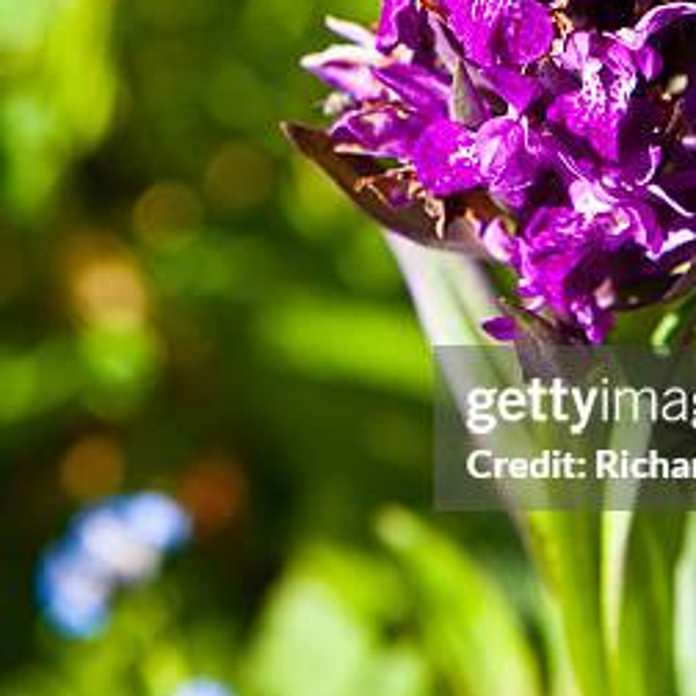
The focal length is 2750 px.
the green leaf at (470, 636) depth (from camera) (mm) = 251
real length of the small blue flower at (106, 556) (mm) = 18
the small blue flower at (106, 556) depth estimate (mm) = 288
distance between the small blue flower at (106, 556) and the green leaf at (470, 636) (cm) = 5.4
